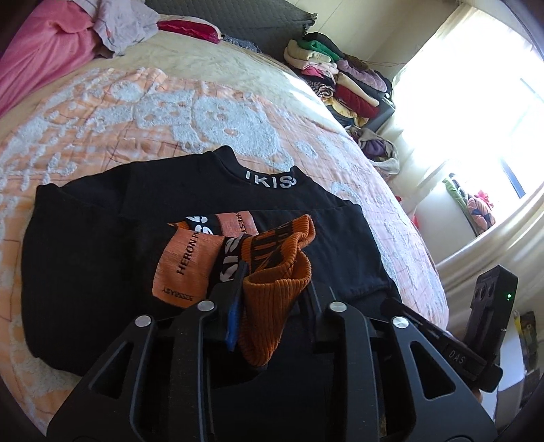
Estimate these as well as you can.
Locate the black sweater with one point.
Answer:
(102, 255)
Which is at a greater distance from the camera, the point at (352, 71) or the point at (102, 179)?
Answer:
The point at (352, 71).
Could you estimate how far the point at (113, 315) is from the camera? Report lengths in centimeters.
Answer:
About 10.2 centimeters.
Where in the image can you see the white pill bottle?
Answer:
Not in this picture.
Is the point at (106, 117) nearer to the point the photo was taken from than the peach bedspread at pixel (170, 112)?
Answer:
Yes.
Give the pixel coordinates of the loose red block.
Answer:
No loose red block visible.
